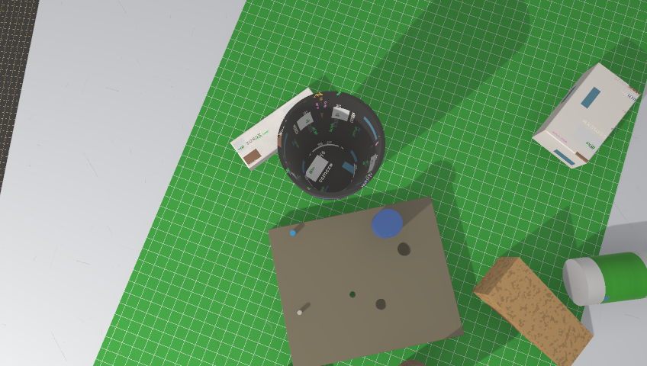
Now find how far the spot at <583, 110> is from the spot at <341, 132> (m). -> roughly 0.234 m
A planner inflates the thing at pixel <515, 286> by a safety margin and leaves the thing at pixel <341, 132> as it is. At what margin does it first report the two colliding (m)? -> roughly 0.145 m
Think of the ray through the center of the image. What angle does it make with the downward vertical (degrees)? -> roughly 9 deg
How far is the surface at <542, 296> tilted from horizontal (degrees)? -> roughly 22 deg
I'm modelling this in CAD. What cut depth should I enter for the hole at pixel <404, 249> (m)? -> roughly 0.014 m
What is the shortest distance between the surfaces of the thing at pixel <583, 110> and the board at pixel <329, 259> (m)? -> roughly 0.125 m
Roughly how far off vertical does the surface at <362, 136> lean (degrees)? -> roughly 7 deg
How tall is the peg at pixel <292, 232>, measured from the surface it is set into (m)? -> roughly 0.007 m
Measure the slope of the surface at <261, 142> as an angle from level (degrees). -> roughly 0 deg
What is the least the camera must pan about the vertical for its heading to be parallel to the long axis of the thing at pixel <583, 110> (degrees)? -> roughly 42 deg
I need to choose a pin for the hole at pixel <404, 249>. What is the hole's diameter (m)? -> roughly 0.013 m
